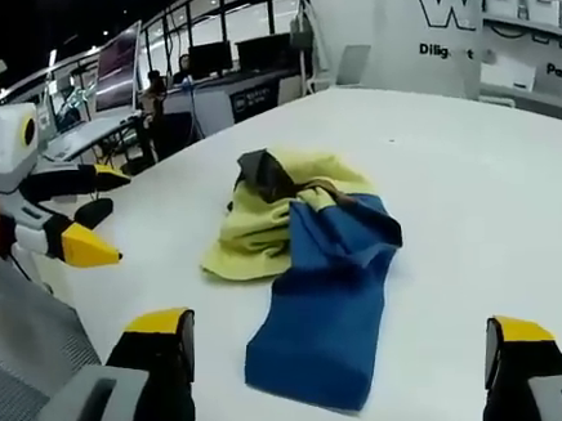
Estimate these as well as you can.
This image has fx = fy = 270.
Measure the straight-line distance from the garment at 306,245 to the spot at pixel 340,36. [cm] about 253.8 cm
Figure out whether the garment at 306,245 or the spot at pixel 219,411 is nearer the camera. the spot at pixel 219,411
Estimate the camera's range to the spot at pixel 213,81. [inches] about 84.2 in
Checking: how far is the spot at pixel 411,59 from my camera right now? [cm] about 196.8 cm
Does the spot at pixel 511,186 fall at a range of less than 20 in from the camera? yes
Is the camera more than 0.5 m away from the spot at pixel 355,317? no
